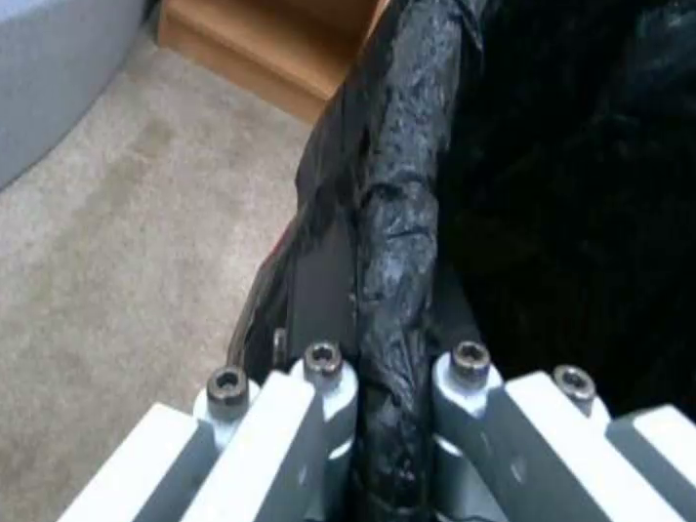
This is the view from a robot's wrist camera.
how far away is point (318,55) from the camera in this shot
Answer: Roughly 102.2 centimeters.
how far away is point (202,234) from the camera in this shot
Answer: Roughly 66.5 centimeters.
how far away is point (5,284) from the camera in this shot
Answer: Roughly 49.6 centimeters.
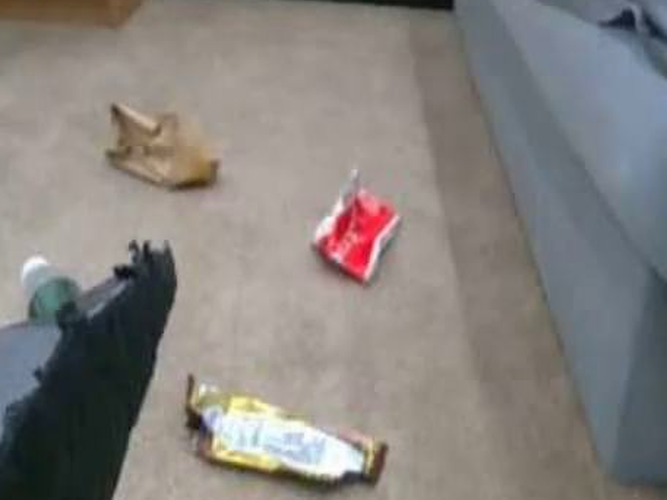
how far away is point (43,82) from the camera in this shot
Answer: Roughly 141.3 centimeters.
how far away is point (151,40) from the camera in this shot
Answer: Roughly 164.9 centimeters.
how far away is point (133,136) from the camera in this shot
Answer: Roughly 112.3 centimeters.
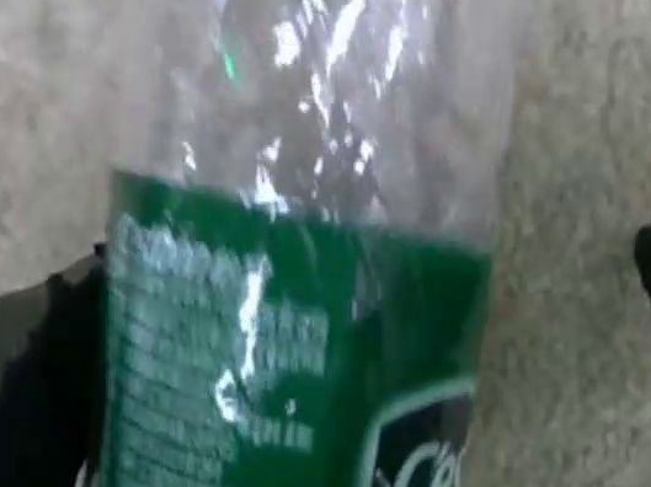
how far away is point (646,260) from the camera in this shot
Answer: Roughly 11.5 centimeters.
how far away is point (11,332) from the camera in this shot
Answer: Roughly 8.6 centimeters.
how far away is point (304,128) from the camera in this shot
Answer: Roughly 8.0 centimeters.
